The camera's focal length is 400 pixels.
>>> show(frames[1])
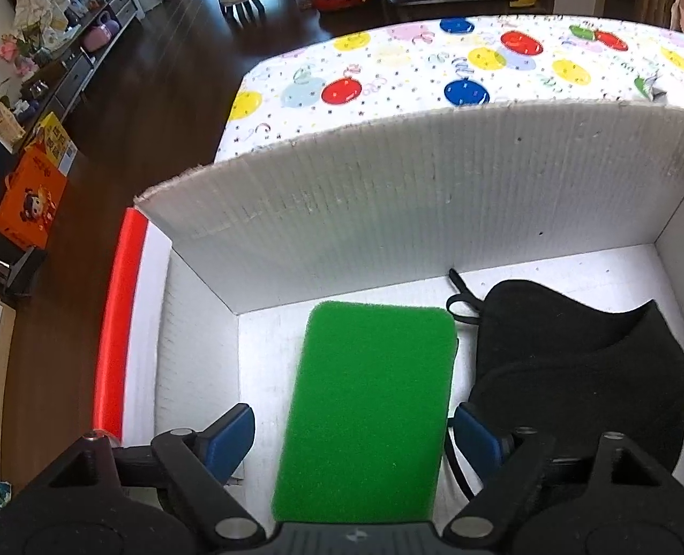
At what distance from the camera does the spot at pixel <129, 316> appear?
About 5.1 inches
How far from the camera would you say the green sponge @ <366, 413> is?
About 5.2 inches
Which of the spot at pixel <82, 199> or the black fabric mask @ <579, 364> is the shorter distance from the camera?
The black fabric mask @ <579, 364>
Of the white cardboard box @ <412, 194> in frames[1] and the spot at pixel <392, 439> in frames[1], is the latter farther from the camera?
No
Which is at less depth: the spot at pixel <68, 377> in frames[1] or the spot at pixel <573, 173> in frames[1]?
The spot at pixel <573, 173> in frames[1]
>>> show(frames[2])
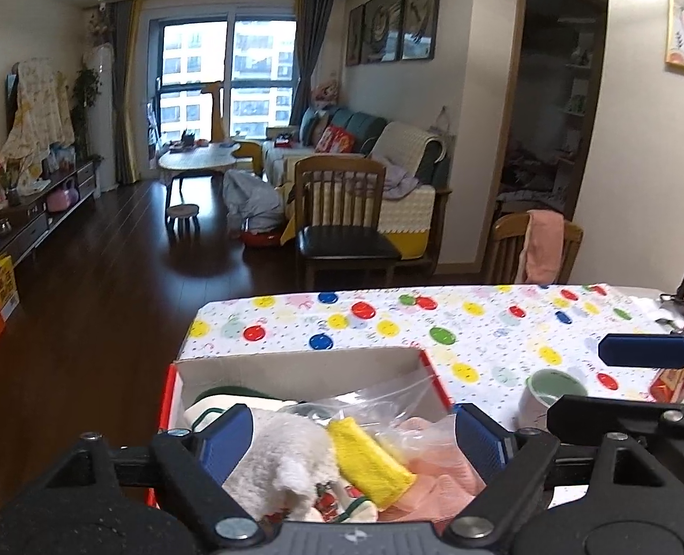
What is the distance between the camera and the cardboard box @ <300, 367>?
About 16.6 inches
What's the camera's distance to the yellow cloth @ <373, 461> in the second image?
About 12.2 inches
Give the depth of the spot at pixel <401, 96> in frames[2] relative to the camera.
About 111.8 inches
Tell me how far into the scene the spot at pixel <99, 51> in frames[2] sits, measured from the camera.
About 130.4 inches
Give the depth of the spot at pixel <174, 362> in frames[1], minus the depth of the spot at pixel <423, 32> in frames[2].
-87.1 inches
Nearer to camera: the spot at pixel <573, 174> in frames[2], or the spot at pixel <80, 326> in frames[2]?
The spot at pixel <80, 326> in frames[2]
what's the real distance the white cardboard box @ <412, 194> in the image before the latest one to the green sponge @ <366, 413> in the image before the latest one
About 3.6 inches
